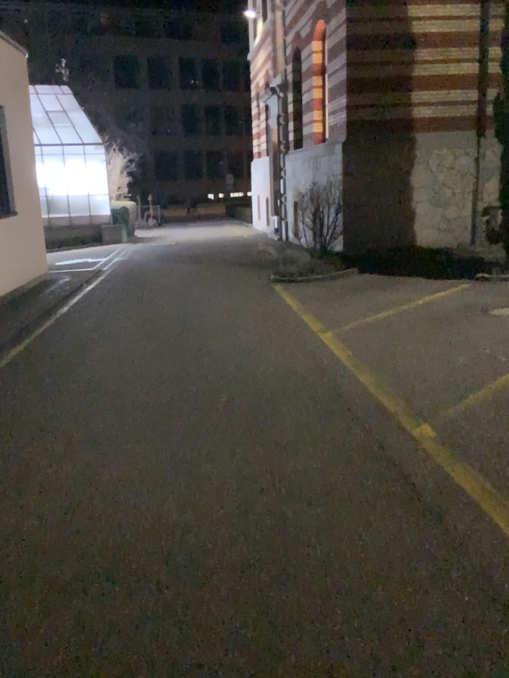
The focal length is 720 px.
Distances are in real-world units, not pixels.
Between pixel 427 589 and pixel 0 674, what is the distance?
1528 millimetres

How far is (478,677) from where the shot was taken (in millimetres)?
2203

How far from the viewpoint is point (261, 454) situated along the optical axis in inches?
165

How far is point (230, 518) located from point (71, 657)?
3.68 feet

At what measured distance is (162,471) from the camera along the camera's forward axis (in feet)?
13.2

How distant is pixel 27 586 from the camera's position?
2.88 meters

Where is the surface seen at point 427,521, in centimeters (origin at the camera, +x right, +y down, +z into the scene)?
(78, 83, 323)

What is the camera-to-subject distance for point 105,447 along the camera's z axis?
4.44 meters

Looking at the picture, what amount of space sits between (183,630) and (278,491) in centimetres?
122

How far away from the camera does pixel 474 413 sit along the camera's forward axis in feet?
15.1

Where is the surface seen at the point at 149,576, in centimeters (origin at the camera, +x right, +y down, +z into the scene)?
(-43, 96, 291)

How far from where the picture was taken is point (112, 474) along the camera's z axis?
4009 millimetres

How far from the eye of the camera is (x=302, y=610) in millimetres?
2610

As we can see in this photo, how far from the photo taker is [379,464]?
393cm

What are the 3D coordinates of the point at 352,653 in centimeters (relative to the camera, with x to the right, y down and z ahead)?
(32, 103, 235)
